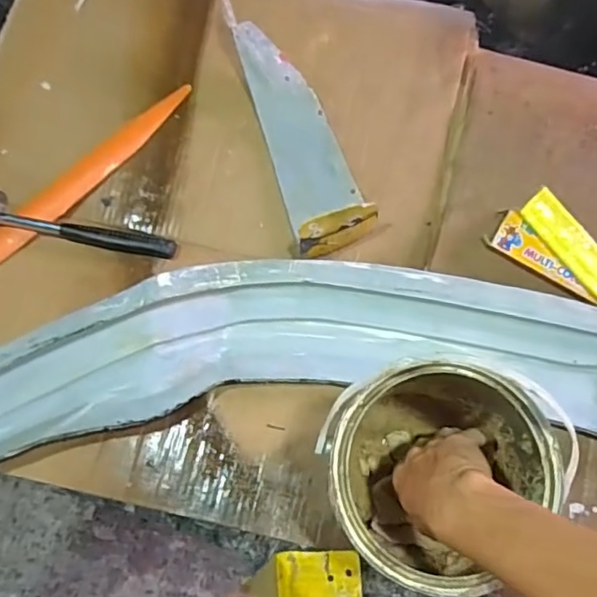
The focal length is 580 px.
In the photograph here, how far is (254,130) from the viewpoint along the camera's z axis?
2.321ft

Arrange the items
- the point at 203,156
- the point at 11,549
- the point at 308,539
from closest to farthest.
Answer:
1. the point at 308,539
2. the point at 203,156
3. the point at 11,549

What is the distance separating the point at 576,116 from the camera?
2.262ft

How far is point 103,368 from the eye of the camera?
0.607 m

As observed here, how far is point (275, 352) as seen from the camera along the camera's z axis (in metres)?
0.640

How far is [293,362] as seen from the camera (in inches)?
25.11

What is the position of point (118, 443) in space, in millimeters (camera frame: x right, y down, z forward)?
(-189, 153, 614)

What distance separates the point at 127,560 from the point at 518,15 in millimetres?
1515

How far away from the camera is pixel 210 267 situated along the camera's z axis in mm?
644

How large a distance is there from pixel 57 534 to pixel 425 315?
105.2 centimetres

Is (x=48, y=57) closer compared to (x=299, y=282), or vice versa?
(x=299, y=282)

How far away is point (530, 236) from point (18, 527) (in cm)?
121.4

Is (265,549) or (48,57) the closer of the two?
(265,549)

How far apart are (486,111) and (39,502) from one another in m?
1.207

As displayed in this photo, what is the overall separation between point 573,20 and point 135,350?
128.4 cm

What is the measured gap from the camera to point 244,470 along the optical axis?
60.3 centimetres

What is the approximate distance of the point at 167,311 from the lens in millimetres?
623

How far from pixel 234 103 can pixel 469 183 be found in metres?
0.296

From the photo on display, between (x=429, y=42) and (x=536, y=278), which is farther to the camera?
(x=429, y=42)

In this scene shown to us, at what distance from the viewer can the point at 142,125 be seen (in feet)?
2.346

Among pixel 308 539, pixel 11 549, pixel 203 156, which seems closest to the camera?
pixel 308 539

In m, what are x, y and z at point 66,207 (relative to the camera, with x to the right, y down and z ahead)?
(-0.268, -0.104, 0.692)

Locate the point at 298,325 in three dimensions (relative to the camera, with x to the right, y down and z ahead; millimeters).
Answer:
(1, 31, 643)
